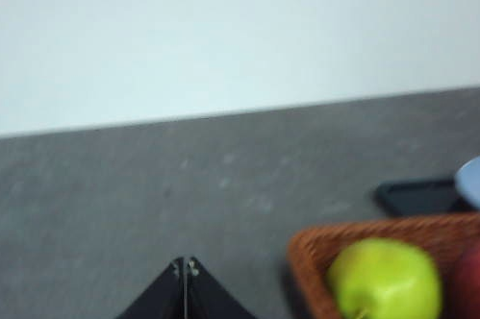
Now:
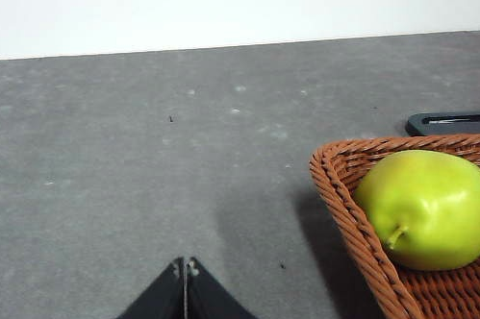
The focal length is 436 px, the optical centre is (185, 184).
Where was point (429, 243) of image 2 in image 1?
out of view
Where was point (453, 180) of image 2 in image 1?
[401, 269]
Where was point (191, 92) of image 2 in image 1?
[184, 164]
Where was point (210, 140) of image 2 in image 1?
[203, 214]
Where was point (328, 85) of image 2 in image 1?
[307, 154]
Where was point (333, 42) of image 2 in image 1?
[310, 108]
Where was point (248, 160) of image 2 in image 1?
[238, 234]
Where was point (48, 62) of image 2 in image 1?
[52, 136]
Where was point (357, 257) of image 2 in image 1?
out of view
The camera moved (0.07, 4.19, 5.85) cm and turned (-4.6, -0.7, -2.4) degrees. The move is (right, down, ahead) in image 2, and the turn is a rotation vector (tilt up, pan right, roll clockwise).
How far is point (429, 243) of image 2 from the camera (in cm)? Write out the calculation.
Same point in image 1: out of view, so can't triangulate
Depth by eye ~ 23.0 cm
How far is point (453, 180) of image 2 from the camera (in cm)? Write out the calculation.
Same point in image 1: (401, 269)
Lens distortion: small
With the camera's turn undone = (401, 269) rotated by (4.6, 0.7, 2.4) degrees = (402, 243)
Disparity in y = 243 - 180 = 63 px
Pixels from centre = 243 - 184 = 59 px
Depth = (focal length * move down - pixels from centre * move ahead) / disparity = (436 * 4.19 - 59 * 5.85) / 63 = (1826.84 - 345.15) / 63 = 1481.69 / 63 = 23.5 cm
